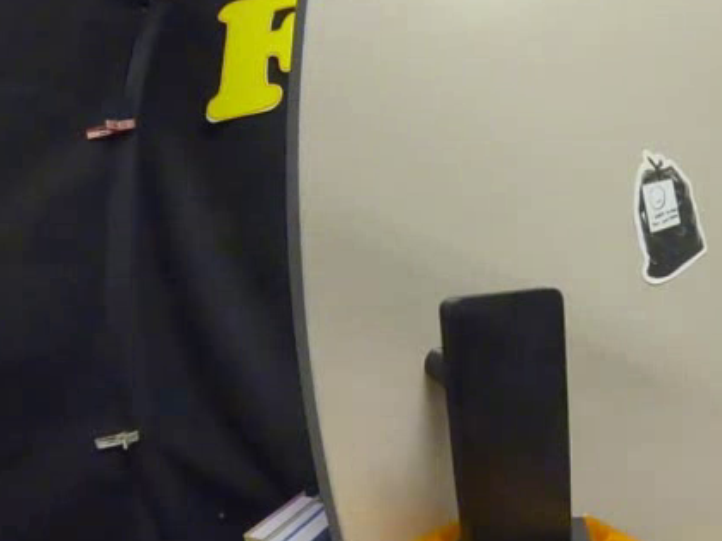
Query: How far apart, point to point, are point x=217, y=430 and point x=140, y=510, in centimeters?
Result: 28.8 cm.
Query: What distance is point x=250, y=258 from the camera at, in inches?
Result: 40.0 in.
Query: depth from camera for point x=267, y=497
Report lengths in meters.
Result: 0.990 m.
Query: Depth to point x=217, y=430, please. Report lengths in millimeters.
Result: 1021 mm.
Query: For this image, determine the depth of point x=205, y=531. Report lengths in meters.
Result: 1.020 m.
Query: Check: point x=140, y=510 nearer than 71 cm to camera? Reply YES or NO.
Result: NO.
